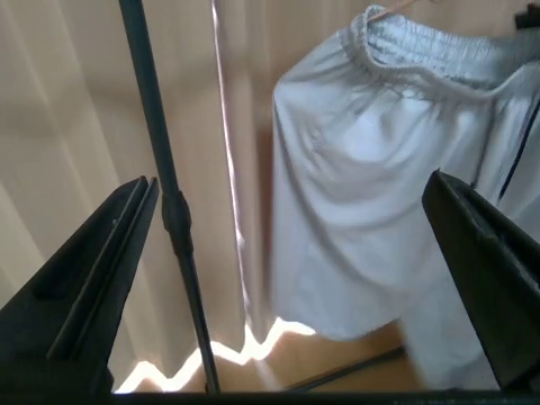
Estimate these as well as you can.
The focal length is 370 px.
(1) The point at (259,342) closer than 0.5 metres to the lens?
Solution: No
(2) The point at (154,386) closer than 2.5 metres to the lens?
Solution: Yes
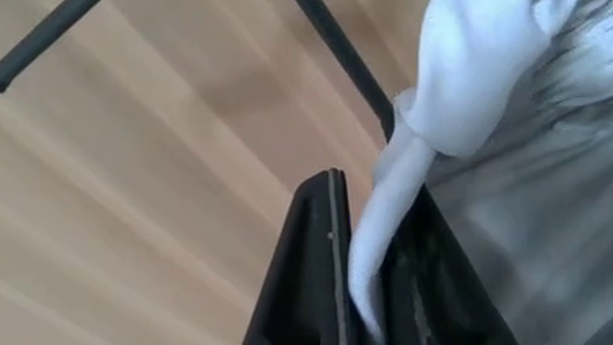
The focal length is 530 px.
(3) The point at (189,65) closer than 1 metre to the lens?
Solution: Yes
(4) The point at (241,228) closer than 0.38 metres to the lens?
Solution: No
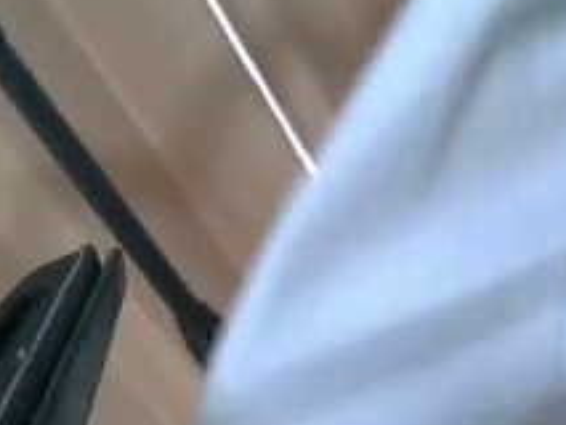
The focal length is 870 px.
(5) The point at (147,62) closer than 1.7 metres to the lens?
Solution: Yes
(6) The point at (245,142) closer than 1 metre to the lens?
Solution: Yes
